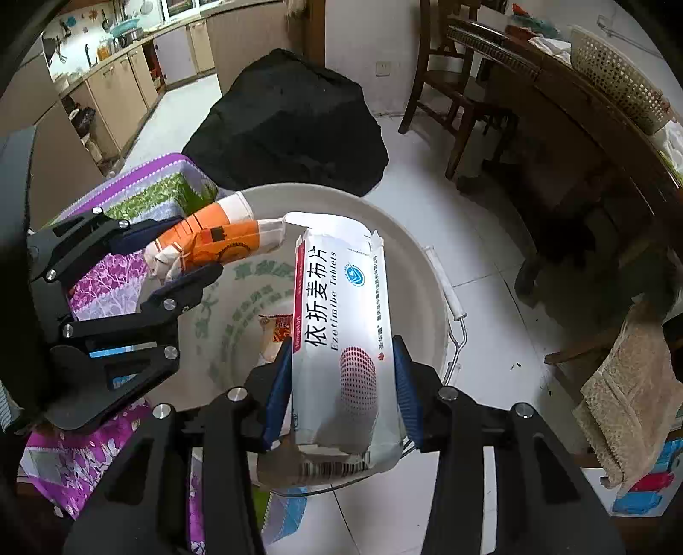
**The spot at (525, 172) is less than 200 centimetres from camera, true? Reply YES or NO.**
YES.

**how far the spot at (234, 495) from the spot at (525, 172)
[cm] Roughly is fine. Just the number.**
116

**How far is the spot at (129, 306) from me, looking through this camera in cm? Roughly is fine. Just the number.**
21

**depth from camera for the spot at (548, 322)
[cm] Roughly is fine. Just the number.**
72

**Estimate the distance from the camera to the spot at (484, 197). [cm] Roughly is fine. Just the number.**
97

